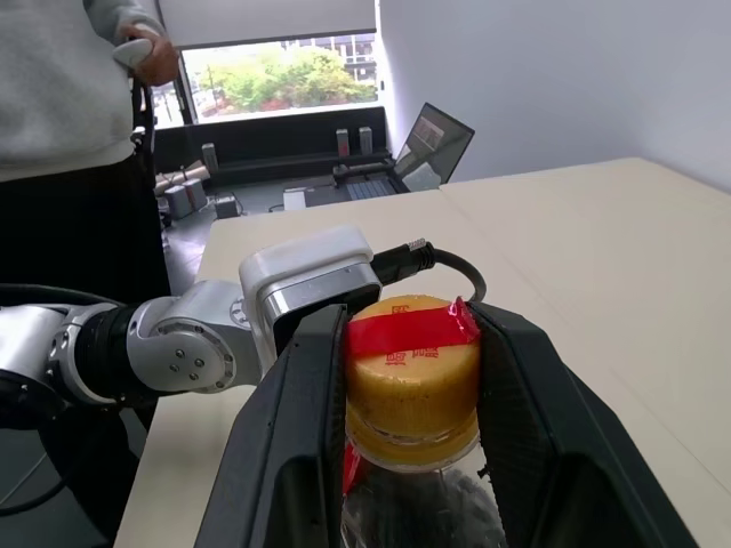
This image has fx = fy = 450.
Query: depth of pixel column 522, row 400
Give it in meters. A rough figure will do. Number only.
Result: 0.07
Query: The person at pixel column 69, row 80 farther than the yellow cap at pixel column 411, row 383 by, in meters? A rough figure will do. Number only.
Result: 0.61
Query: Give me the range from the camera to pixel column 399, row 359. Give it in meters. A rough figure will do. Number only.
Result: 0.08
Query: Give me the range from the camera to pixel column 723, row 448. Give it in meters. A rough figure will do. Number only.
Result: 0.32
